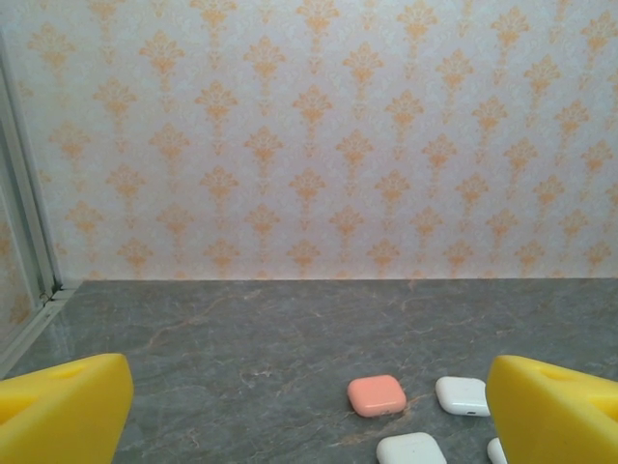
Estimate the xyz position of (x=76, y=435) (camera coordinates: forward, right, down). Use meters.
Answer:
(0.075, -0.046, 0.041)

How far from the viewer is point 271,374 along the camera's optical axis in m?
0.45

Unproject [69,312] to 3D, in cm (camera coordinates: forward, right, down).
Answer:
(54.0, -33.7, 11.4)

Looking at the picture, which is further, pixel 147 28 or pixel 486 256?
pixel 486 256

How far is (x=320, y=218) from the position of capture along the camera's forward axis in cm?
64.7

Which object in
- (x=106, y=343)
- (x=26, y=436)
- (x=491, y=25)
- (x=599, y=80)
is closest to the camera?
(x=26, y=436)

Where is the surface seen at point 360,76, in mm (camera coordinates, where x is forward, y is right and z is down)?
(564, 84, -232)

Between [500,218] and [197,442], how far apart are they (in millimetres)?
599

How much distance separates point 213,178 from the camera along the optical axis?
604mm

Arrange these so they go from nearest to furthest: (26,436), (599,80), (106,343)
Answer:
(26,436)
(106,343)
(599,80)

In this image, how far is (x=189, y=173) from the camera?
1.960ft

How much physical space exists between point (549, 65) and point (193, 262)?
0.65m

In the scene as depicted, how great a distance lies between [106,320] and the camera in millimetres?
530

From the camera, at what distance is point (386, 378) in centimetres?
42.6

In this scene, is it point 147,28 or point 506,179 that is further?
point 506,179

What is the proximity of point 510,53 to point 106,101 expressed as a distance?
1.983 feet

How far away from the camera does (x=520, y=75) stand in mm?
585

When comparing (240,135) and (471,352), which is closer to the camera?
(471,352)

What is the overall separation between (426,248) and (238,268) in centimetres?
34.0

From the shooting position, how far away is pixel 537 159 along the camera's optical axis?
642 millimetres

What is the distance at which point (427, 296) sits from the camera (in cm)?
62.6

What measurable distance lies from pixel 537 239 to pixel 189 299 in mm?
629

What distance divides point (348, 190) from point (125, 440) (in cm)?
45.3
